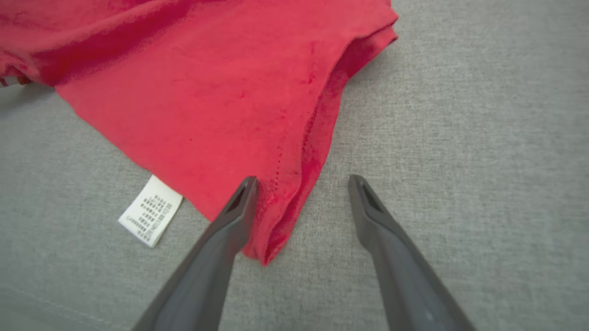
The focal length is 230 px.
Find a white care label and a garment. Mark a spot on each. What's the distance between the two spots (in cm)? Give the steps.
White care label: at (146, 217), depth: about 11.8 cm
Garment: at (205, 81), depth: about 13.8 cm
Offset in the image plane: about 8.2 cm
Depth offset = 13.8 - 11.8 = 2.0 cm
Straight-line distance = sqrt(offset in the image plane^2 + depth offset^2) = sqrt(8.2^2 + 2.0^2) = 8.4 cm
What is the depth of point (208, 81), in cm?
13.7
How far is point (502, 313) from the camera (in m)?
0.075
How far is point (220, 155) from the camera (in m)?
0.119
